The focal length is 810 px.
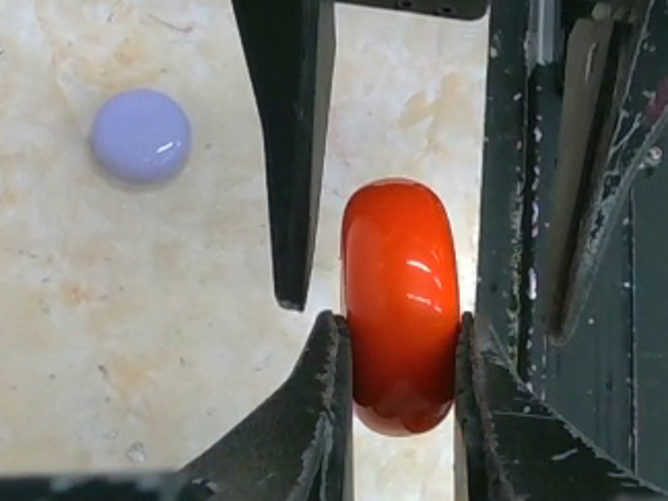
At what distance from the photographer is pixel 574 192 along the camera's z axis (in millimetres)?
166

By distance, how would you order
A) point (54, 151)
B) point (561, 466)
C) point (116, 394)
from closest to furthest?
1. point (561, 466)
2. point (116, 394)
3. point (54, 151)

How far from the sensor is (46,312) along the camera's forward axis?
408mm

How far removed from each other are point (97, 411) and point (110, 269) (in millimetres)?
71

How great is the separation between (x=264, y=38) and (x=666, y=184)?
1.298 ft

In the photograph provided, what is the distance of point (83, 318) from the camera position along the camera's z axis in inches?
16.12

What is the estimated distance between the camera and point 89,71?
1.472ft

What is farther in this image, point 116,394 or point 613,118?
point 116,394

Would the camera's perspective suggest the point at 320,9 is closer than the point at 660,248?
Yes

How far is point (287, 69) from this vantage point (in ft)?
0.486

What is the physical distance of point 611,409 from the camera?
43.3 centimetres

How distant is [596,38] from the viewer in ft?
0.529

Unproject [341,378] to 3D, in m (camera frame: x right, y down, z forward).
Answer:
(0.001, 0.018, 0.115)

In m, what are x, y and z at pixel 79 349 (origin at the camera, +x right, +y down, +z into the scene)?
(-0.123, 0.048, 0.405)

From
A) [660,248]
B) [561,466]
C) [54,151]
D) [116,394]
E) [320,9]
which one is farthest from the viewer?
[660,248]

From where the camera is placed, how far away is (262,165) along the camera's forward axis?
448 millimetres

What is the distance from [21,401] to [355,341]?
0.999 feet

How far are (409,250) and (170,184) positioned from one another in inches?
12.46

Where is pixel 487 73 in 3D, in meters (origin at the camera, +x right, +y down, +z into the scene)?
(0.095, -0.109, 0.489)

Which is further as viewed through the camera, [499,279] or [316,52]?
[499,279]

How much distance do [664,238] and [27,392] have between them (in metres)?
0.357

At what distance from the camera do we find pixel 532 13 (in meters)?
0.508
